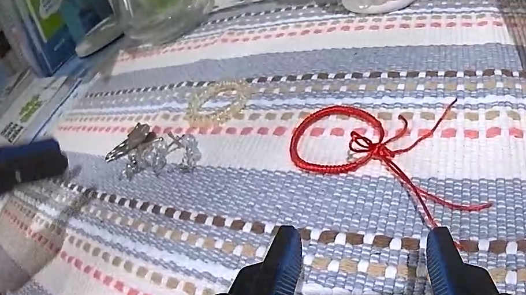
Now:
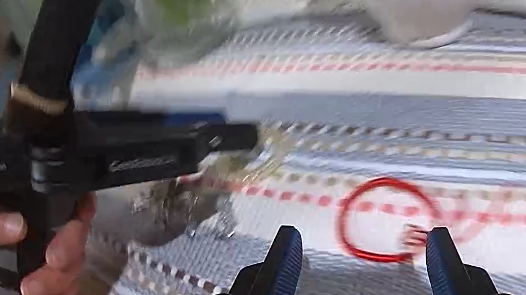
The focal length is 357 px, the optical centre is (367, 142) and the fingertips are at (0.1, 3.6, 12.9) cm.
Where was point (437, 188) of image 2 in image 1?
[384, 113]
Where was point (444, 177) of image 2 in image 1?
[390, 104]
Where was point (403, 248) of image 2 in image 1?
[351, 160]
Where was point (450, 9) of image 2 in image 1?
out of view
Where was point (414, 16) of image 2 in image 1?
out of view
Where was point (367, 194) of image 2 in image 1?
[319, 122]
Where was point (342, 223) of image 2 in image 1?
[295, 146]
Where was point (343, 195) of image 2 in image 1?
[297, 124]
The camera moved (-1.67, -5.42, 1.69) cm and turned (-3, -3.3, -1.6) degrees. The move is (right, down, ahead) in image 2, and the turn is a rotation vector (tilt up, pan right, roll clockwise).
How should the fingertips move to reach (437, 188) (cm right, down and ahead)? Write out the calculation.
In image 1: (384, 113)
Lens distortion: small
Without the rotation = (384, 113) rotated by (3, 3.3, 1.6) degrees = (406, 95)
Disparity in y = 95 - 188 = -93 px
Pixels from centre = 95 - 142 = -47 px
Depth = (focal length * move down - pixels from centre * move ahead) / disparity = (357 * (-5.42) - (-47) * 1.69) / (-93) = (-1934.94 - (-79.43)) / (-93) = -1855.51 / (-93) = 20.0 cm
Right of the camera = (x - centre x) * depth / focal length = (437 - 367) * 20.0 / 357 = 3.9 cm
Down from the camera = (y - centre y) * depth / focal length = (188 - 142) * 20.0 / 357 = 2.6 cm
Offset = (right, down, depth) - fingertips = (3.9, 2.6, 20.0) - (0.1, 3.6, 12.9) = (3.8, -1.0, 7.1) cm
Is that point where the fingertips would close? no
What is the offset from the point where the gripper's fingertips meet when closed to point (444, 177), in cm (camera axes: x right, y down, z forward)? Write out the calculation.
In image 1: (390, 104)
Lens distortion: small
Without the rotation = (390, 104) rotated by (3, 3.3, 1.6) degrees = (412, 86)
Disparity in y = 86 - 177 = -91 px
Pixels from centre = 86 - 142 = -56 px
Depth = (focal length * move down - pixels from centre * move ahead) / disparity = (357 * (-5.42) - (-56) * 1.69) / (-91) = (-1934.94 - (-94.64)) / (-91) = -1840.3 / (-91) = 20.2 cm
Right of the camera = (x - centre x) * depth / focal length = (444 - 367) * 20.2 / 357 = 4.4 cm
Down from the camera = (y - centre y) * depth / focal length = (177 - 142) * 20.2 / 357 = 2.0 cm
Offset = (right, down, depth) - fingertips = (4.4, 2.0, 20.2) - (0.1, 3.6, 12.9) = (4.3, -1.6, 7.3) cm
Is that point where the fingertips would close? no
